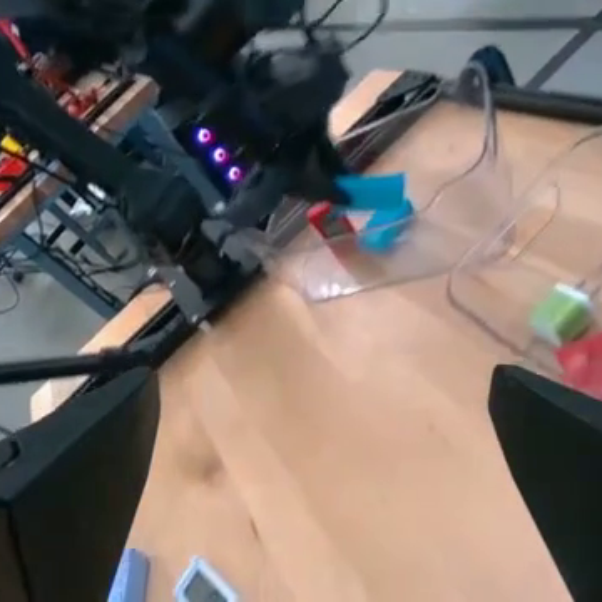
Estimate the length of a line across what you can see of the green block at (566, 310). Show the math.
Actual size ~ 4.3 cm
Edge pixels: (541, 339), (584, 292)
Size in the image = sqrt((584 - 541)**2 + (339 - 292)**2) = 64 px
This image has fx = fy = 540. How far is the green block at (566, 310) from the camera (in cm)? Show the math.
Depth = focal length * actual size / size in the image = 540 * 4.3 / 64 = 36.3 cm
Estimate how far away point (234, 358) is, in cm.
60.6
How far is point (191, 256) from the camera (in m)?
0.66
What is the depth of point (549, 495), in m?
0.09
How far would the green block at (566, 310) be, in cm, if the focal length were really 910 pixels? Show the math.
Depth = focal length * actual size / size in the image = 910 * 4.3 / 64 = 61.1 cm
